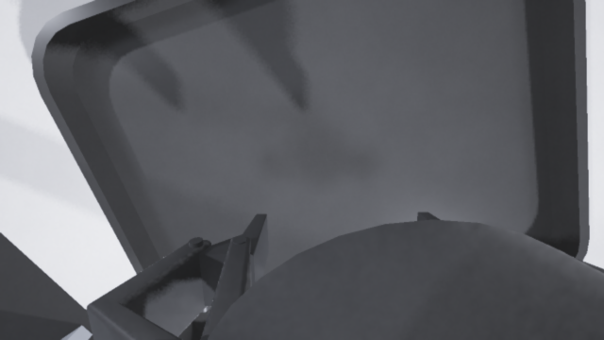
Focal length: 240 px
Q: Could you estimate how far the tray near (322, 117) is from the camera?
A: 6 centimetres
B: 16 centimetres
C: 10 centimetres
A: B: 16 centimetres
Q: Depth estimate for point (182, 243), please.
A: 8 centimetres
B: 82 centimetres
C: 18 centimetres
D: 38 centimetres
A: C: 18 centimetres
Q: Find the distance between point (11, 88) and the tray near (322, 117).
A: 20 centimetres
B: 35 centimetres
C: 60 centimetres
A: A: 20 centimetres
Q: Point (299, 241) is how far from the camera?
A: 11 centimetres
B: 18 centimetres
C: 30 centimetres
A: B: 18 centimetres
